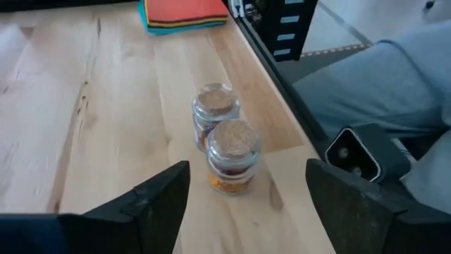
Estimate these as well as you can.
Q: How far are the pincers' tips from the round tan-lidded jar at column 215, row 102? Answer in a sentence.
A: Measured from the fingertips, the round tan-lidded jar at column 215, row 102 is 8.5 cm away.
